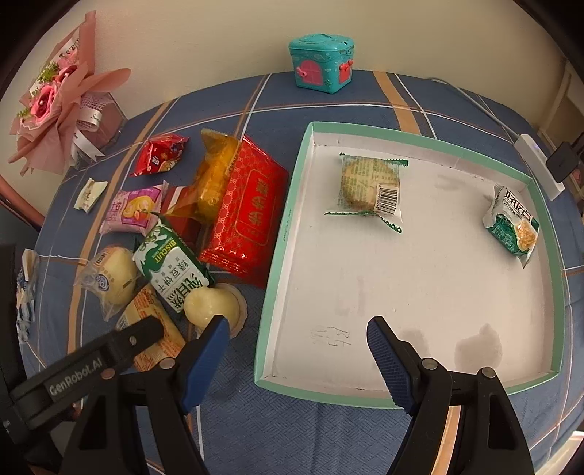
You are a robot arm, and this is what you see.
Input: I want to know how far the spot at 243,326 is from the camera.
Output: Maybe 16.3 centimetres.
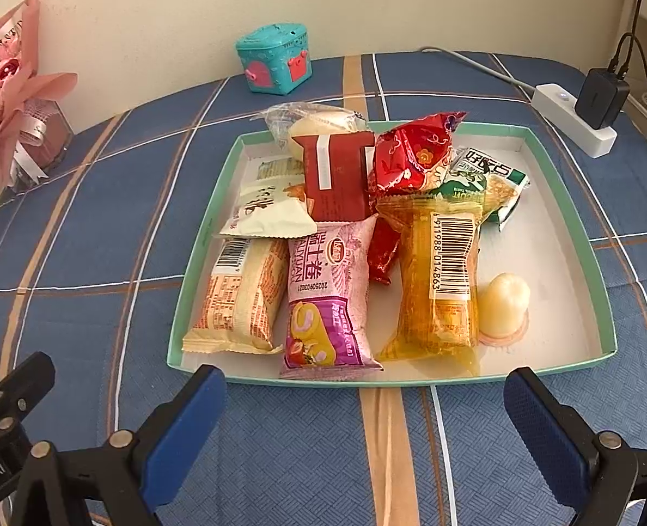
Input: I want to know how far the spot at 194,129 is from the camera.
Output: Maybe 39.1 centimetres.
